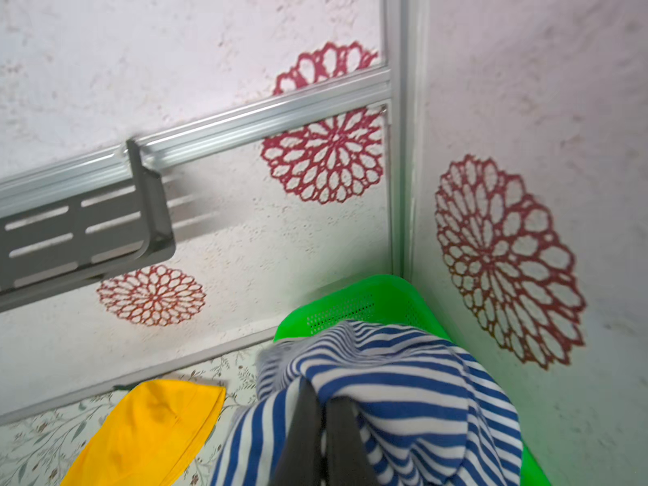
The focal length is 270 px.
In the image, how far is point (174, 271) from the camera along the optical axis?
0.472 meters

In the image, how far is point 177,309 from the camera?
538 millimetres

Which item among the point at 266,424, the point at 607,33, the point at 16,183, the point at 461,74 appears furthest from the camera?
the point at 16,183

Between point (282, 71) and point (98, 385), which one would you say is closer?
point (282, 71)

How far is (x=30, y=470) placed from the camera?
510 mm

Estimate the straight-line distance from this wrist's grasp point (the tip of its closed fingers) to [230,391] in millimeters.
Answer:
520

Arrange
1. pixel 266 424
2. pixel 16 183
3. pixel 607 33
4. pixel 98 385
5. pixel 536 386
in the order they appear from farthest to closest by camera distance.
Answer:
pixel 98 385, pixel 16 183, pixel 536 386, pixel 607 33, pixel 266 424

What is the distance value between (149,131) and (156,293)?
0.964ft

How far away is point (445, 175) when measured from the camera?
0.316 meters

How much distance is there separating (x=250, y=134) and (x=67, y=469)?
25.82 inches

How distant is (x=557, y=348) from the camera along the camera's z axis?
9.07 inches

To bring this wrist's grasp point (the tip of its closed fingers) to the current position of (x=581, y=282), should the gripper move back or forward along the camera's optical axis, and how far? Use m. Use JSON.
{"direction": "forward", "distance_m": 0.093}

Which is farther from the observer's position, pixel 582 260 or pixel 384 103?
pixel 384 103

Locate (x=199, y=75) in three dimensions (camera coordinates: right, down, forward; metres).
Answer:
(-0.134, -0.169, 0.290)

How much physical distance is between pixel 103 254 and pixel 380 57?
0.381 metres

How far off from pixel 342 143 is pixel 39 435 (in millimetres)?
793

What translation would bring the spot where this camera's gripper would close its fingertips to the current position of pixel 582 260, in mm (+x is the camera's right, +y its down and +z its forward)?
(173, -38, 86)

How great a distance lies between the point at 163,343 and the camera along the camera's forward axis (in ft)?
1.945

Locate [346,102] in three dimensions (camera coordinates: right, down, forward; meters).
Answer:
(0.026, -0.157, 0.324)

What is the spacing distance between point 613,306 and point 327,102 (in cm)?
30.5

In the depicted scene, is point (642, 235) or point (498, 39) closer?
point (642, 235)

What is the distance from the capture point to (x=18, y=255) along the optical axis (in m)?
0.311

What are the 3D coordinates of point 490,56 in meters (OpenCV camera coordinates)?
(0.124, -0.129, 0.200)

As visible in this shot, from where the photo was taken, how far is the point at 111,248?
12.15 inches

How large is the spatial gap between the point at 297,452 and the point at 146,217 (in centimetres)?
28.8

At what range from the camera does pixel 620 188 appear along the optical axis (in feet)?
0.480

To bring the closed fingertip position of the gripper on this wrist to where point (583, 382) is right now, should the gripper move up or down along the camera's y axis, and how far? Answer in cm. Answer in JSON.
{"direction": "down", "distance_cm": 5.3}
